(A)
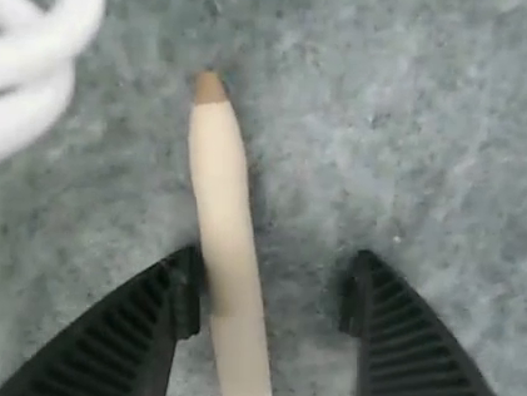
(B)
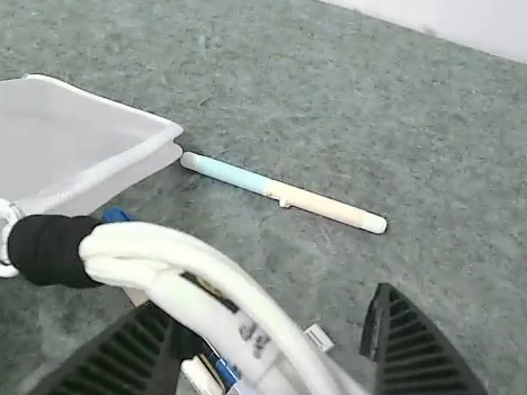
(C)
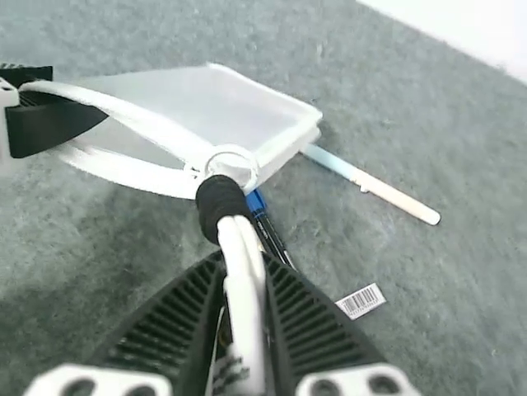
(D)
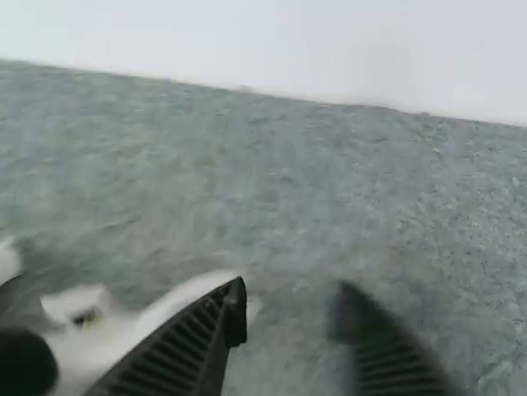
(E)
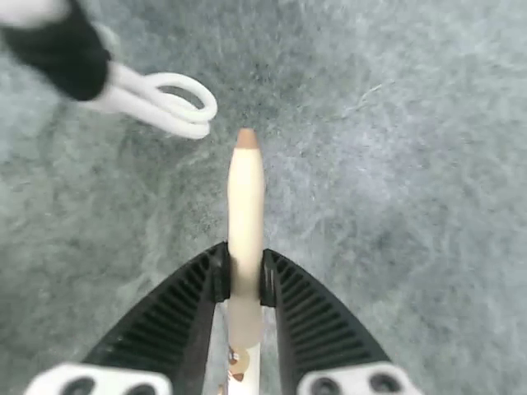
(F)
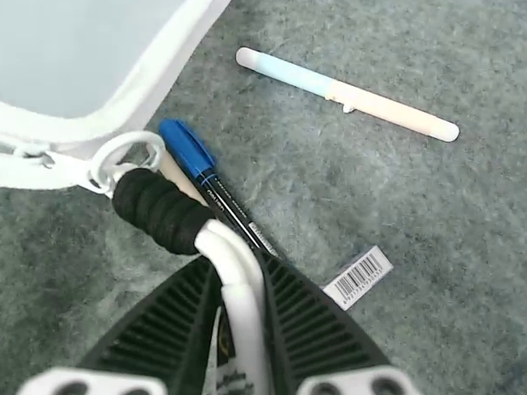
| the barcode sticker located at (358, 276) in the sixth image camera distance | 7.9 in |
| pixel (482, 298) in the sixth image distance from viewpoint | 8.4 in |
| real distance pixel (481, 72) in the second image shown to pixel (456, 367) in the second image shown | 16.8 in |
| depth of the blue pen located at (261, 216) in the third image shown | 11.7 in |
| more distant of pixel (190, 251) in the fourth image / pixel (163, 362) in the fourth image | pixel (190, 251) in the fourth image |
